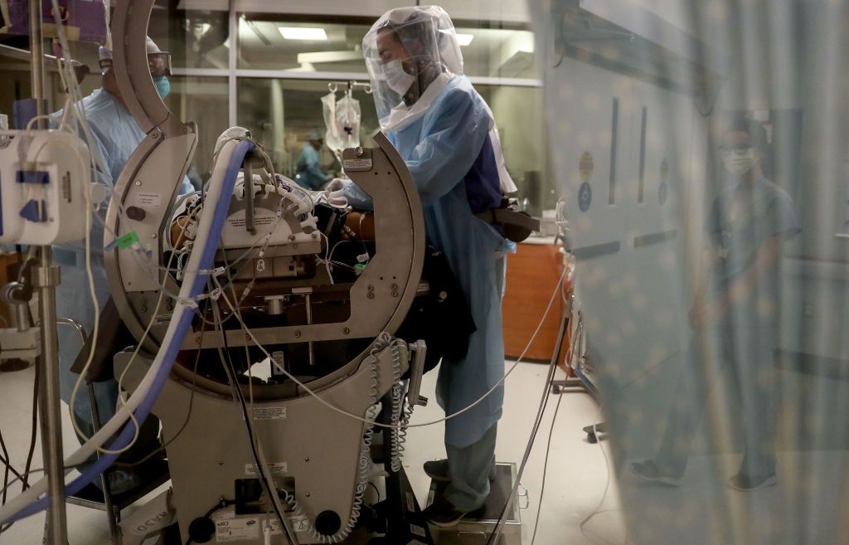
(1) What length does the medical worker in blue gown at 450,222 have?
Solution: Roughly 1.74 metres.
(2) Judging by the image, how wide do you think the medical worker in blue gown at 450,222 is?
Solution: Roughly 0.62 metres.
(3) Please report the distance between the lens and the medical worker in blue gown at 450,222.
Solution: Roughly 2.87 metres.
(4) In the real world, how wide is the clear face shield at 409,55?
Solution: Roughly 0.36 metres.
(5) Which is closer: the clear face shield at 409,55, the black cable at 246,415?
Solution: The black cable.
